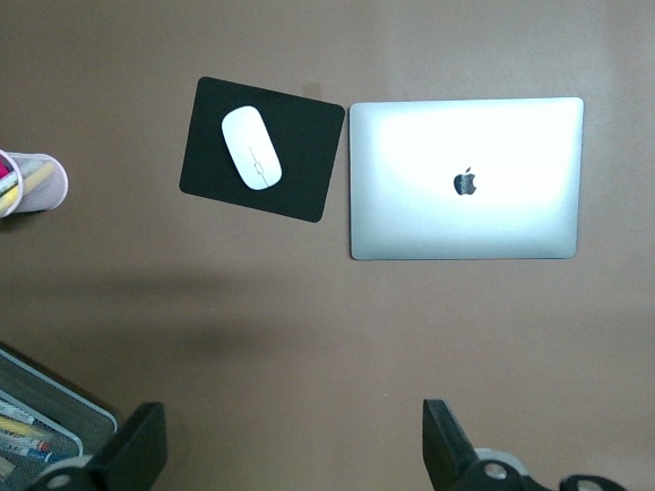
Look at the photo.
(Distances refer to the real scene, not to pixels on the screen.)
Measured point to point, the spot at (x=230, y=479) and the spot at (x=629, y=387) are 0.601 meters apart.
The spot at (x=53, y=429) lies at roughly 0.580 meters from the camera.
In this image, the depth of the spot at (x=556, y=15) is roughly 0.561 meters.
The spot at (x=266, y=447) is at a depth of 0.663 meters.
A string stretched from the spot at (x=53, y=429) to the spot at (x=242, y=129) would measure 0.476 meters.
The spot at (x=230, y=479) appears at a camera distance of 0.674 meters.
